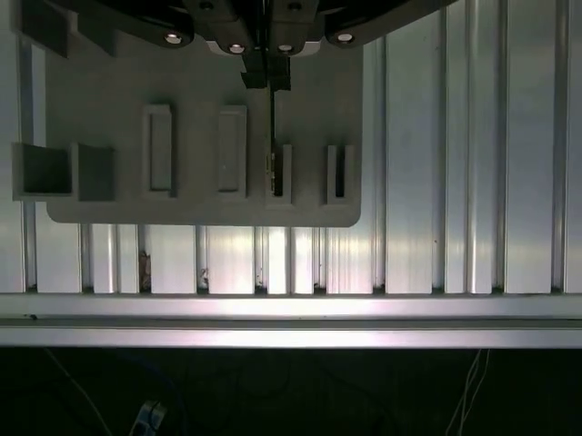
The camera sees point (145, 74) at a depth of 23.2 centimeters.
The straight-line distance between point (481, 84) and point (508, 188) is 7.1 centimeters.
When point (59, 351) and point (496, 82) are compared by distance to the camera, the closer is point (496, 82).
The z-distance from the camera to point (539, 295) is 24.1 centimeters.
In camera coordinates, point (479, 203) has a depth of 23.9 centimeters.
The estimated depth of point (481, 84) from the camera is 23.6 centimeters.
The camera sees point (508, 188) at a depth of 23.7 centimeters.
